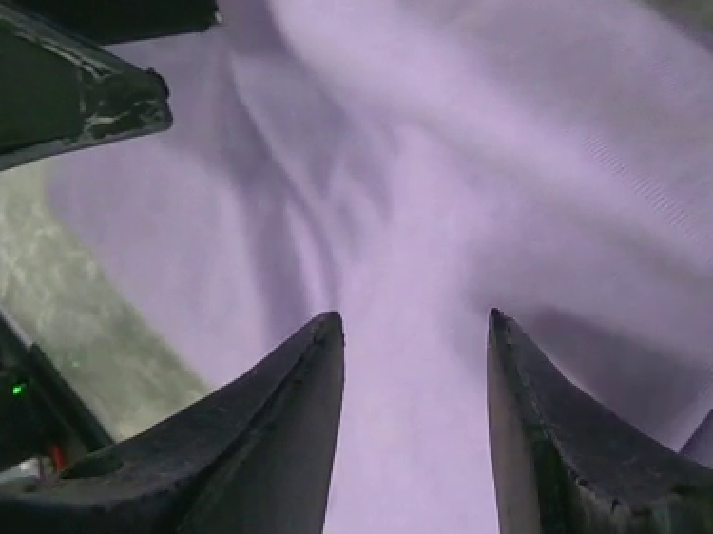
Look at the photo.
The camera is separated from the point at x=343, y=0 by 6.1 in.
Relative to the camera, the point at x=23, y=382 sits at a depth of 21.3 in.
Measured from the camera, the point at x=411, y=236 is 7.9 in away.
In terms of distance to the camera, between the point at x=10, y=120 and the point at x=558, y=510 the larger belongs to the point at x=10, y=120.
